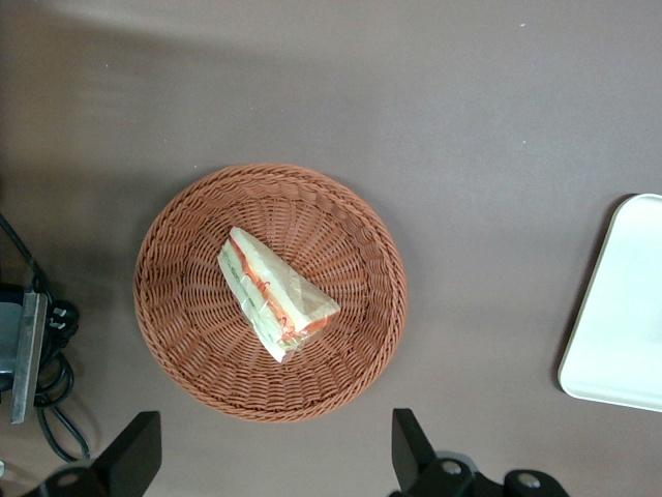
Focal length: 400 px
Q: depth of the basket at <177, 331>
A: 461 millimetres.
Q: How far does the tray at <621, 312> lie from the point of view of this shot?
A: 491 millimetres.
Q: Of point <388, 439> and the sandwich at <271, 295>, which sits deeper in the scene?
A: Point <388, 439>.
